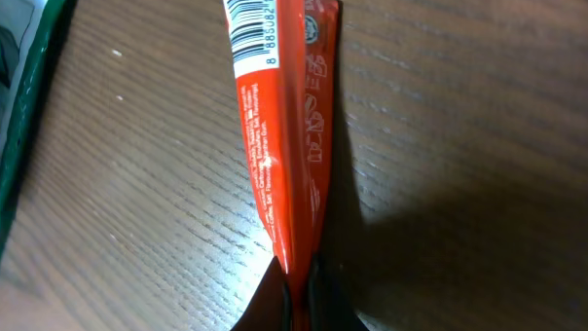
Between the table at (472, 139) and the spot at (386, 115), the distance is 2 cm.
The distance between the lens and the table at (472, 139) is 8 cm.
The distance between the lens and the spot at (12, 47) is 14 cm.
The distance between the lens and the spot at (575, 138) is 7 cm.
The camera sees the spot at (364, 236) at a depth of 9 cm.
